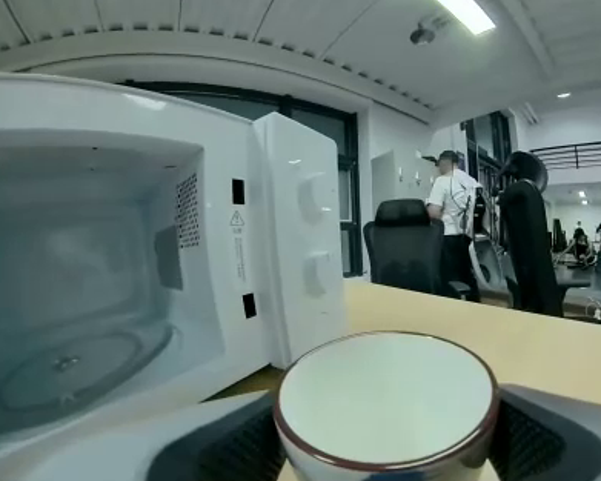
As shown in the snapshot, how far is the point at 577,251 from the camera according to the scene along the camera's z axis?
7.424 ft

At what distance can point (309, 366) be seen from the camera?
105 millimetres

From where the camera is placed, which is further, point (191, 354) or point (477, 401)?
point (191, 354)

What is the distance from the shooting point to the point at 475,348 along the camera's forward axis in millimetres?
197

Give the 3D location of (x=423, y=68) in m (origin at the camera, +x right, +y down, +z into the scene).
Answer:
(1.222, -2.057, 2.171)

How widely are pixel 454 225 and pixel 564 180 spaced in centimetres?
555.9

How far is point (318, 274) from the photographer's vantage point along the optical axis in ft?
0.759

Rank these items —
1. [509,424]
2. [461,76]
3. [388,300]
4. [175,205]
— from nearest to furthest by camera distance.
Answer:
[509,424], [175,205], [388,300], [461,76]

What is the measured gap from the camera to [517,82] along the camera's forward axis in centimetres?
175.7

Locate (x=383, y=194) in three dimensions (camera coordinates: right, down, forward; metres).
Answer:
(0.890, -0.537, 2.474)

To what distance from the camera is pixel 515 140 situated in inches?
156.12

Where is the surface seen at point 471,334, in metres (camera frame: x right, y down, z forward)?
(0.221, 0.122, 0.233)

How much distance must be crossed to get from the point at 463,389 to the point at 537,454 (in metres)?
0.043

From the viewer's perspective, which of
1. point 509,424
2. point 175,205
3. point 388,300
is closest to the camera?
point 509,424

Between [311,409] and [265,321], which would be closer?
[311,409]

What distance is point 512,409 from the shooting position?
5.2cm

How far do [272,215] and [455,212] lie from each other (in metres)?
1.721

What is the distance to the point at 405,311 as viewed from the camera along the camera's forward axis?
370 millimetres

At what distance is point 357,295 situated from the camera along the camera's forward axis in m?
0.523

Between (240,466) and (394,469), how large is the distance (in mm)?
65

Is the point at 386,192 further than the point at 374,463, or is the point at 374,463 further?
the point at 386,192

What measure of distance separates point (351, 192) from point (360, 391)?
2.977 meters

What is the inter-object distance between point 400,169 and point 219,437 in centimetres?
261.8
